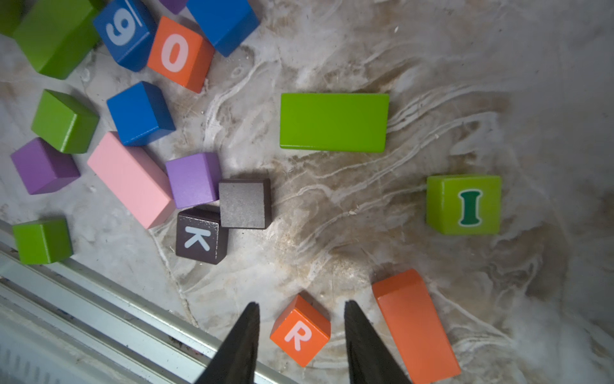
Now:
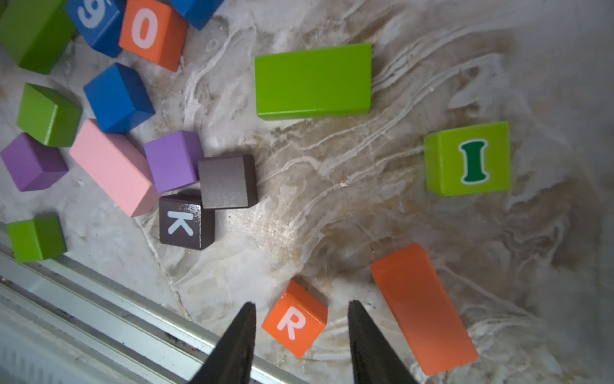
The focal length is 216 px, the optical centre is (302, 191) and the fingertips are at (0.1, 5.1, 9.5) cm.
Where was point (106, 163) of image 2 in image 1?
[125, 175]
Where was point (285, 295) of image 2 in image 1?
[294, 310]
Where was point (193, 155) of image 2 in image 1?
[214, 176]
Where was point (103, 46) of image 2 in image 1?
[129, 63]
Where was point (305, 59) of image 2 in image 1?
[329, 102]
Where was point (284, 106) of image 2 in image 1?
[306, 141]
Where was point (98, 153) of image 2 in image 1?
[117, 165]
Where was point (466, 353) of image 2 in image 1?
[450, 366]
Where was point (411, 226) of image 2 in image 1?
[410, 254]
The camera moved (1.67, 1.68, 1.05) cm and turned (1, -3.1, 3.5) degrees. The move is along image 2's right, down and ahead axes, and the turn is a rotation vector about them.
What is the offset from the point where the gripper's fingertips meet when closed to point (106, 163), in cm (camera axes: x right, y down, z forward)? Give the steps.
Same point in image 1: (125, 175)
Lens distortion: small
Without the rotation = (125, 175) rotated by (-1, 3.1, -3.5) degrees = (143, 189)
Shift in x = 143 - 106 = 37 px
Pixels from centre = 143 - 302 = -159 px
Depth = (focal length * move right - pixels from centre * move ahead) / shift = (216 * 1.67 - (-159) * 1.05) / 37 = (360.72 - (-166.95)) / 37 = 527.67 / 37 = 14.3 cm
Right of the camera: about -13.0 cm
Down from the camera: about -1.7 cm
Offset = (right, down, depth) - fingertips = (-13.0, -1.7, 14.3) - (0.1, 5.1, 9.5) = (-13.1, -6.8, 4.8) cm
Is that point where the fingertips would close? no
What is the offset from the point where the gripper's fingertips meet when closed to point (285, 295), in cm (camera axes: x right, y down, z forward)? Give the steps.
Same point in image 1: (294, 310)
Lens distortion: small
Without the rotation = (294, 310) rotated by (-1, 3.1, -3.5) degrees = (313, 315)
Shift in x = 313 - 285 = 28 px
Pixels from centre = 313 - 302 = 11 px
Depth = (focal length * move right - pixels from centre * move ahead) / shift = (216 * 1.67 - 11 * 1.05) / 28 = (360.72 - 11.55) / 28 = 349.17 / 28 = 12.5 cm
Right of the camera: about -1.0 cm
Down from the camera: about 5.7 cm
Offset = (right, down, depth) - fingertips = (-1.0, 5.7, 12.5) - (0.1, 5.1, 9.5) = (-1.1, 0.6, 3.0) cm
Is that point where the fingertips would close? no
